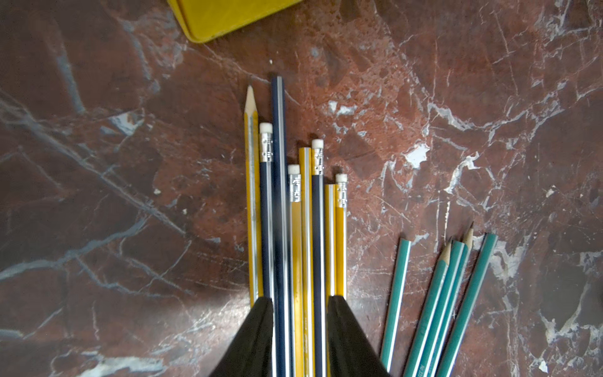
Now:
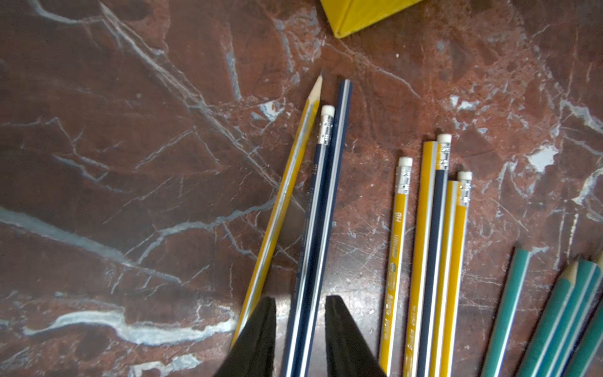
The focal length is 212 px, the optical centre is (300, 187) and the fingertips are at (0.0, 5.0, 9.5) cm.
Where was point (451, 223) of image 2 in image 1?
[331, 225]
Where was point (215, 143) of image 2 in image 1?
[54, 165]
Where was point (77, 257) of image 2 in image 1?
out of view
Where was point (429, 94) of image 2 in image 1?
[307, 100]
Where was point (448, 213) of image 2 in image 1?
[328, 216]
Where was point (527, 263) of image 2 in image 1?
[408, 251]
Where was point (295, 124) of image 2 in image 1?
[160, 137]
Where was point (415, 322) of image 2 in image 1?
[307, 326]
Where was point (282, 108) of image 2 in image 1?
[141, 120]
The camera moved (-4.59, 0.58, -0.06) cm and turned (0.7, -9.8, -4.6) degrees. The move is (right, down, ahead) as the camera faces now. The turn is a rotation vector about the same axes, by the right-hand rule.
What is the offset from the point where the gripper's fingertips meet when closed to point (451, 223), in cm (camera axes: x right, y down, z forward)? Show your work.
Same point in image 1: (331, 225)
Lens distortion: small
Corrected for the turn = (331, 225) rotated by (-0.7, 9.8, 4.6) degrees = (366, 233)
Parallax in x = 366 - 451 = -85 px
Pixels from centre = 366 - 300 = 66 px
Depth = (focal length * move right - pixels from centre * move ahead) / parallax = (212 * (-4.59) - 66 * (-0.06)) / (-85) = (-973.08 - (-3.96)) / (-85) = -969.12 / (-85) = 11.4 cm
Right of the camera ≈ 8.2 cm
Down from the camera ≈ 1.8 cm
From the fingertips = (right, down, depth) - fingertips = (8.2, 1.8, 11.4) - (0.0, 5.0, 9.5) = (8.2, -3.2, 1.9) cm
Would the fingertips close on that exact spot? no
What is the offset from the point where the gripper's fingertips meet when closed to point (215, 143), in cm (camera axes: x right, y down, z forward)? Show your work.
Same point in image 1: (54, 165)
Lens distortion: small
Corrected for the turn = (54, 165) rotated by (-0.7, 9.8, 4.6) degrees = (128, 156)
Parallax in x = 128 - 215 = -87 px
Pixels from centre = 128 - 300 = -172 px
Depth = (focal length * move right - pixels from centre * move ahead) / parallax = (212 * (-4.59) - (-172) * (-0.06)) / (-87) = (-973.08 - 10.32) / (-87) = -983.4 / (-87) = 11.3 cm
Right of the camera = (x - centre x) * depth / focal length = (215 - 300) * 11.3 / 212 = -4.5 cm
Down from the camera = (y - centre y) * depth / focal length = (143 - 187) * 11.3 / 212 = -2.3 cm
From the fingertips = (right, down, depth) - fingertips = (-4.5, -2.3, 11.3) - (0.0, 5.0, 9.5) = (-4.5, -7.3, 1.8) cm
Would the fingertips close on that exact spot? no
